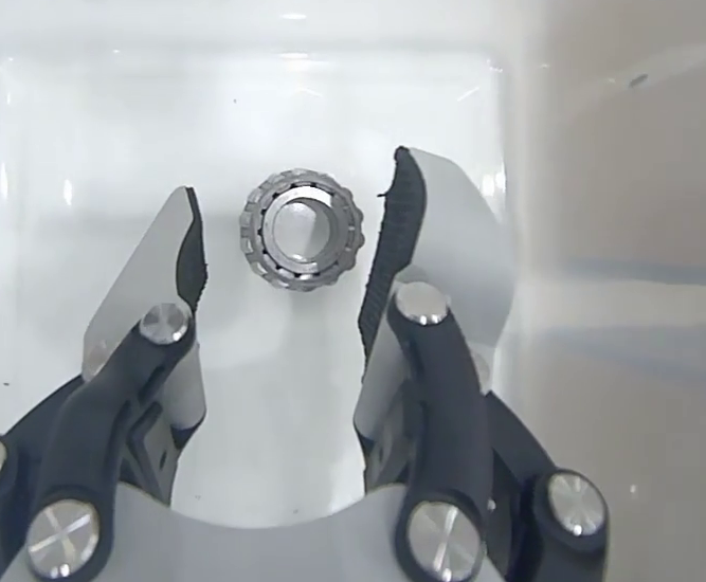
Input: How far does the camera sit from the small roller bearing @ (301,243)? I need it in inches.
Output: 6.2 in
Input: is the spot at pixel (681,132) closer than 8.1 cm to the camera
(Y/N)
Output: N
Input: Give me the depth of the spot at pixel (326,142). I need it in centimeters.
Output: 16.0 cm
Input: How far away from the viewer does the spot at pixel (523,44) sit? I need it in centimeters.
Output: 15.5 cm
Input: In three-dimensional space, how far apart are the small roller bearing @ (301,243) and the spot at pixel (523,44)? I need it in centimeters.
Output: 9.4 cm
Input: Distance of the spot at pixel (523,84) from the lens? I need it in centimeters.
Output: 16.2 cm
